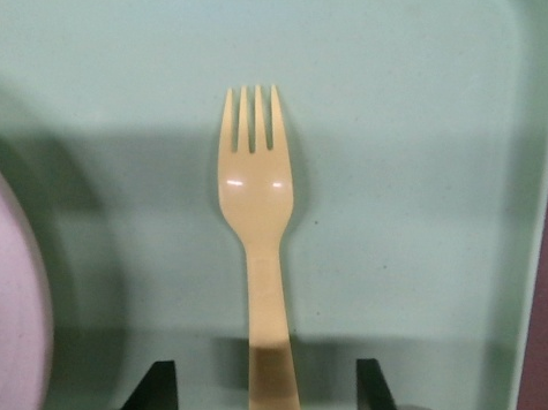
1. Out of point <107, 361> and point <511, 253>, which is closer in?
point <511, 253>
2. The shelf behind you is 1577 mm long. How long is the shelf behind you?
1577 mm
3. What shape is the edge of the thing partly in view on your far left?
Its visible edge is curved, like part of a circle.
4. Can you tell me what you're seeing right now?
I see a pale yellow-orange fork lying on a light green tray, with part of a pink object at the left edge.
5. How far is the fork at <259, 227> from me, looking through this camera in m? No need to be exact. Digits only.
0.15
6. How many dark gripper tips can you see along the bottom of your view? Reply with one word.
Two
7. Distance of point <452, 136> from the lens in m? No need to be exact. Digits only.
0.15
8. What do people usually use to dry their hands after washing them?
A towel
